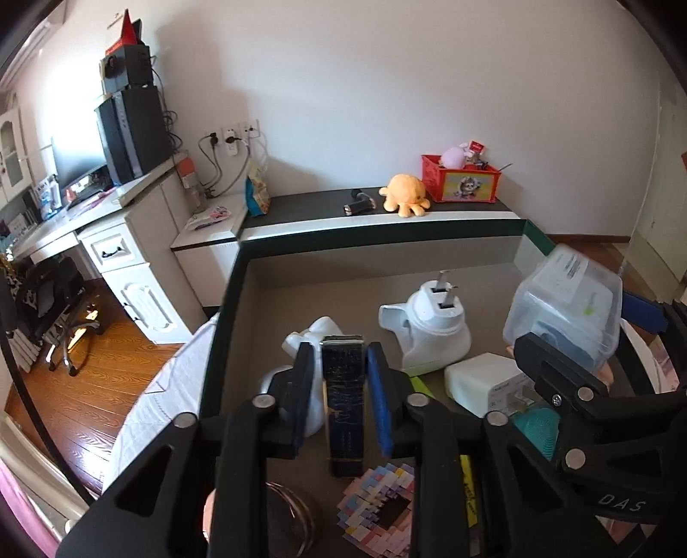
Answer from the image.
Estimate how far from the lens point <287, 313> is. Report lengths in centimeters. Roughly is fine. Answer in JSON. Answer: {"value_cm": 21}
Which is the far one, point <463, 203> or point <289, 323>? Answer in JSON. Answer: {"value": "point <463, 203>"}
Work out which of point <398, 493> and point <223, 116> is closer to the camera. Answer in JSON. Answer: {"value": "point <398, 493>"}
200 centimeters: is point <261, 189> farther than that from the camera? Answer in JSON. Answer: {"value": false}
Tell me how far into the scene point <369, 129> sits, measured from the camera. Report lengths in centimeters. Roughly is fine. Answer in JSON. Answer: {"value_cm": 101}
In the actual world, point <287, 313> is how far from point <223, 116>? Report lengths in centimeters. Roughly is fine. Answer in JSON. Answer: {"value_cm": 111}
